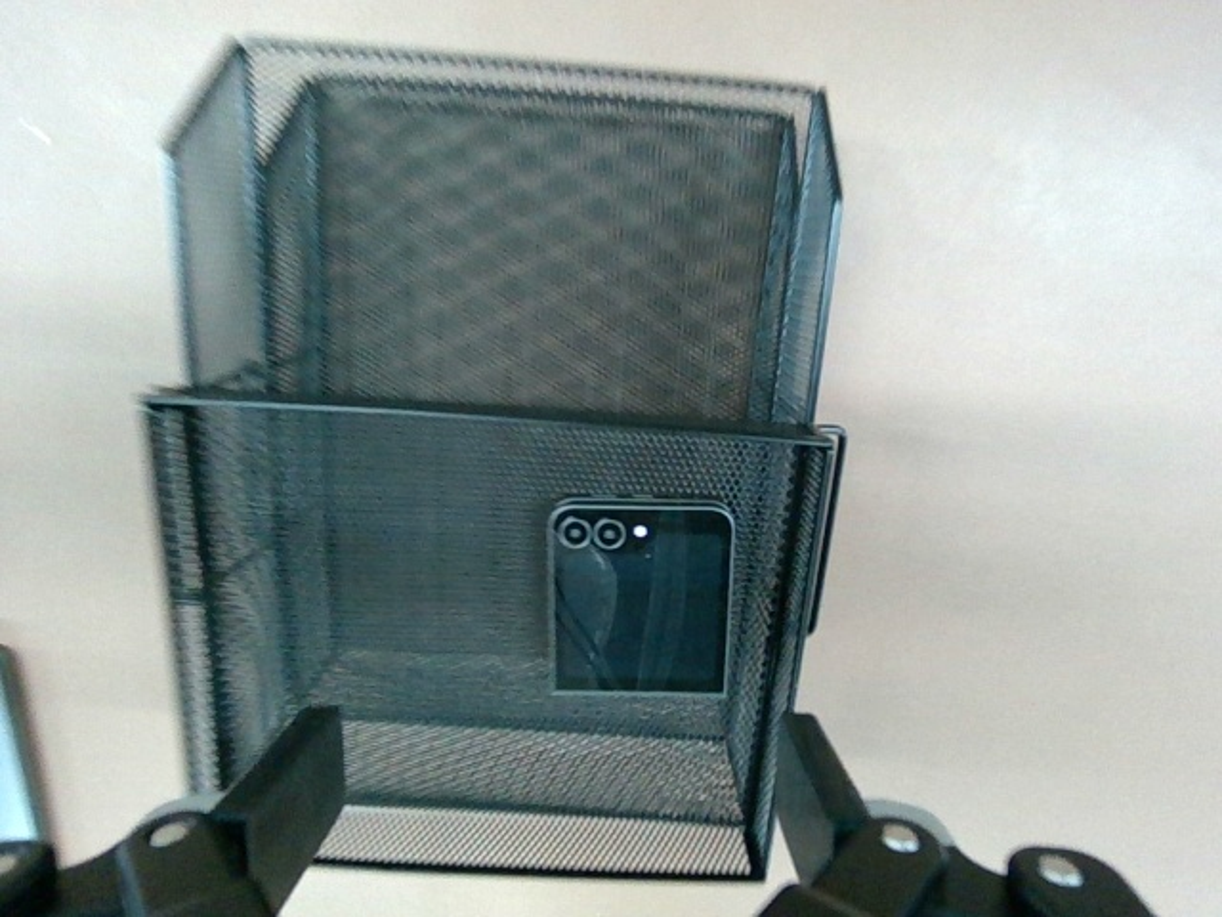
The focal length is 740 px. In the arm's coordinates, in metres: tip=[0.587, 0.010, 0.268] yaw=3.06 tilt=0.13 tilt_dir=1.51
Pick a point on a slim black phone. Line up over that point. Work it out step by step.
Slim black phone: at (642, 568)
Going straight down, the gripper lands at: (583, 535)
Gap right in the image ≈ 0.023 m
Gap up in the image ≈ -0.013 m
Image right, in the arm's axes = (cos(yaw), sin(yaw)) = (cos(3.06), sin(3.06)) = (-0.997, 0.082)
Image up, in the arm's axes = (-sin(yaw), cos(yaw)) = (-0.082, -0.997)
Move = gap right * image right + gap up * image up = 0.023 * (-0.997, 0.082) + (-0.013) * (-0.082, -0.997) = (-0.022, 0.015) m
Target = tip + move = (0.587, 0.010) + (-0.022, 0.015) = (0.565, 0.025) m
Distance to move = sqrt((-0.022)^2 + 0.015^2) = 0.027 m
Lined up already (within 0.02 m)? 0.027 >= 0.02, so no
